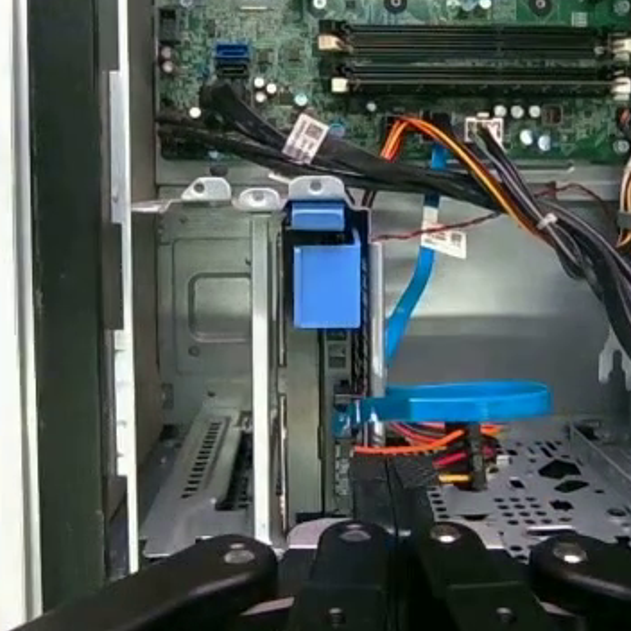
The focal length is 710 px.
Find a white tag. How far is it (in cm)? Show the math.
Position in the image: (307, 133)
Edge pixels: (295, 160), (316, 118)
Apparent size = √((316 − 295)² + (160 − 118)²) = 47 px
True size ≈ 2.0 cm
Depth = focal length × true size ÷ apparent size = 710 × 2.0 ÷ 47 = 30.2 cm
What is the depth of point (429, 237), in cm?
32.0
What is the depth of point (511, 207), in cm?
31.3
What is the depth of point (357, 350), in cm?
23.2
